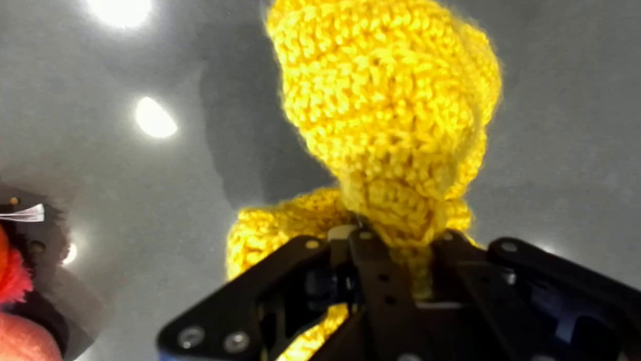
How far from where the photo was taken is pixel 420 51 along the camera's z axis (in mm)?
133

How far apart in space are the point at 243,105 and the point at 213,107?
2.3cm

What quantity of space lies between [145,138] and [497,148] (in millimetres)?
284

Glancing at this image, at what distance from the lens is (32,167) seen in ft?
0.928

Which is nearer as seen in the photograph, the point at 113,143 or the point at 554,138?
the point at 113,143

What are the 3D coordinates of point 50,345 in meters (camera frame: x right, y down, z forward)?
(-0.196, 0.120, 0.274)

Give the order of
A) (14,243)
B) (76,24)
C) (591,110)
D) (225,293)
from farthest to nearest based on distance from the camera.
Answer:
(591,110), (14,243), (76,24), (225,293)

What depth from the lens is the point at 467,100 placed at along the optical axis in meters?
0.136

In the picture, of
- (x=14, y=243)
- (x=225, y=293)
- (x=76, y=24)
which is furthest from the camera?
(x=14, y=243)

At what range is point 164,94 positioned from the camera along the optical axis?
282 millimetres

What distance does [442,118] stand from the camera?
131 millimetres

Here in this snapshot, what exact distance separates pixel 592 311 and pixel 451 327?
42 mm

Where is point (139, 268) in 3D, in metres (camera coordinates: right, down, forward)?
(-0.147, 0.072, 0.308)

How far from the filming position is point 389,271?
0.100m

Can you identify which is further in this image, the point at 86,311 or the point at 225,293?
the point at 86,311

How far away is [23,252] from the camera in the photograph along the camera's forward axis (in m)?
0.295

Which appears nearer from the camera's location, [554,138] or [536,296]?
[536,296]

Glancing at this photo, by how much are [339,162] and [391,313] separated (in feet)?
0.212

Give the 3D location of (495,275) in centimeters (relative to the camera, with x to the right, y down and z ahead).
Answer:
(4.6, 2.5, 9.9)

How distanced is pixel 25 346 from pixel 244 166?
19.1 cm

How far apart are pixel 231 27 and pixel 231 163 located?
101 millimetres

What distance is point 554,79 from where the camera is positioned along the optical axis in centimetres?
31.5

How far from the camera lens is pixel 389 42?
0.134 metres
